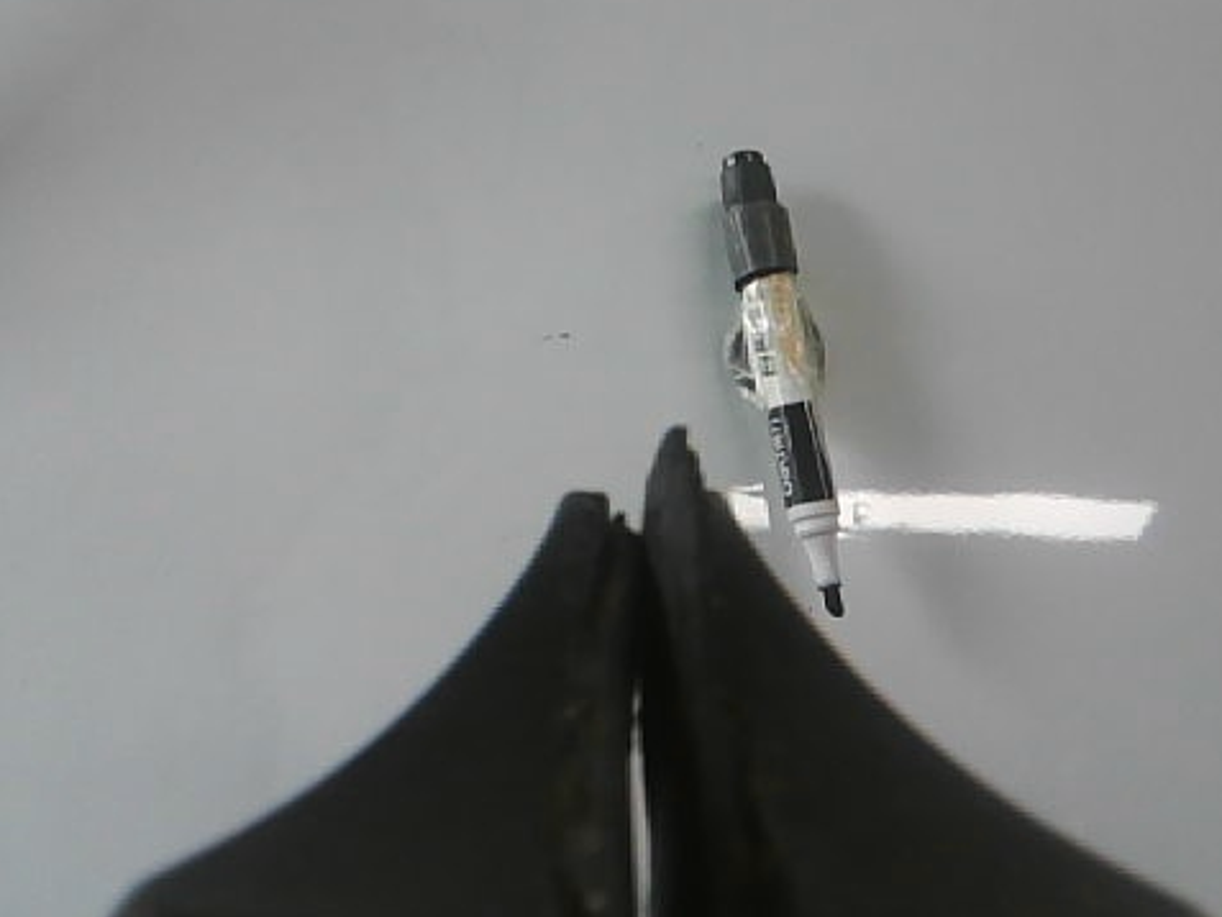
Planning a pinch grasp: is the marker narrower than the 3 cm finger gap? yep
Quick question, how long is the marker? 13.8 cm
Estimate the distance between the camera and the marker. 36.5 cm
